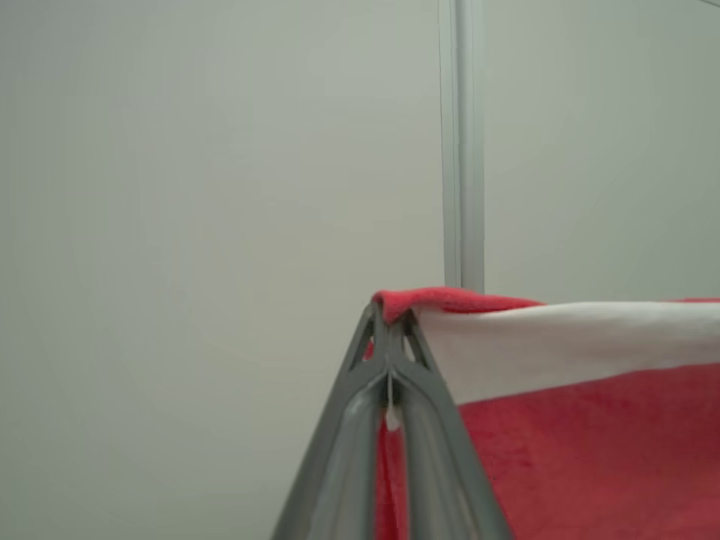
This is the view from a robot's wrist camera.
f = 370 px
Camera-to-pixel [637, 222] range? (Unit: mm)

~586 millimetres

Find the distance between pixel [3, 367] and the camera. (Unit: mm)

~373 millimetres

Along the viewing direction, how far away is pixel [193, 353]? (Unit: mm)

~429 millimetres

